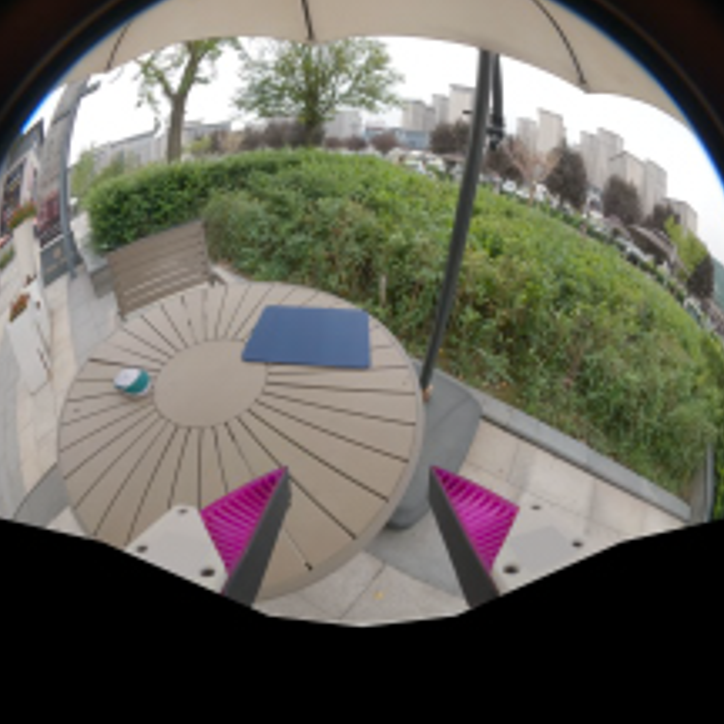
farther one between the dark blue mouse mat @ (310, 336) and the round slatted wooden table @ (222, 424) ... The dark blue mouse mat.
3D dist the dark blue mouse mat @ (310, 336) to pixel (293, 501) ... 34.8 centimeters.
pixel (450, 340) rearward offset from pixel (373, 534) ... 126.3 centimeters.
depth at pixel (424, 316) ... 165.3 centimeters.
straight-line distance the round slatted wooden table @ (222, 424) to pixel (450, 340) ... 138.5 centimeters.
pixel (266, 470) camera depth ... 37.0 centimeters.
pixel (487, 584) range from camera ... 6.0 centimeters.
